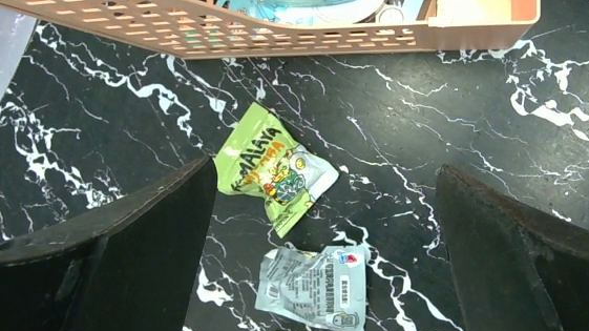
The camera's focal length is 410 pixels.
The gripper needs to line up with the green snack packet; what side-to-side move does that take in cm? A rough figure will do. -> Left 6 centimetres
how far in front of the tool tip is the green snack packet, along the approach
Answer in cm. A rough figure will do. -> Around 13 centimetres
